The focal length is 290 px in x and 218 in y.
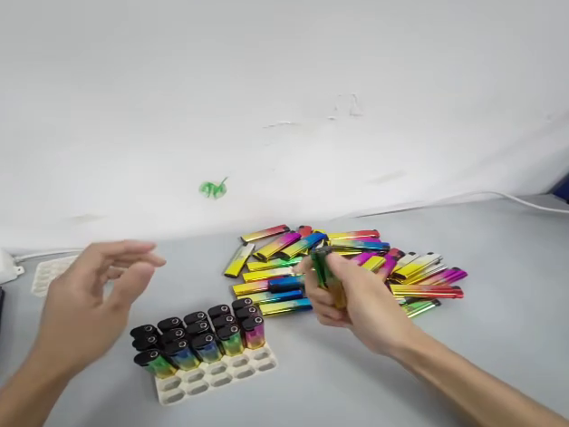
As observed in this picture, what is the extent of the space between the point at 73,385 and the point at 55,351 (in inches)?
5.94

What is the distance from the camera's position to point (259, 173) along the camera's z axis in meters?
0.417

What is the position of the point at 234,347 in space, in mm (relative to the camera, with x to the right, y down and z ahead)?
(-50, 180, 268)

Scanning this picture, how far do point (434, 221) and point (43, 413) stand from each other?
1.977 feet

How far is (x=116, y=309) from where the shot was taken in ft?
0.577

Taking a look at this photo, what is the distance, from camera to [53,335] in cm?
16.0

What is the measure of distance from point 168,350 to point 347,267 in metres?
0.171

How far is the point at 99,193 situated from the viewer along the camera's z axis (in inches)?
15.22

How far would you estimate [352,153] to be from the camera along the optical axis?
43.1 centimetres

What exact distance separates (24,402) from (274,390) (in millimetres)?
191

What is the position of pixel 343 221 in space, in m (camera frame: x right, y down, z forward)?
(0.107, 0.022, 0.553)

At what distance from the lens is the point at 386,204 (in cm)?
52.5

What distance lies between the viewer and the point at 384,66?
1.222ft

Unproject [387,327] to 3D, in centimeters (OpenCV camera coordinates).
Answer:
(7.7, 11.4, 21.2)

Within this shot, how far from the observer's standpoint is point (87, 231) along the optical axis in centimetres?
39.7

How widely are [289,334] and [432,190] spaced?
1.294 ft

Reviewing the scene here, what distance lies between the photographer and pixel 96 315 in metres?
0.170
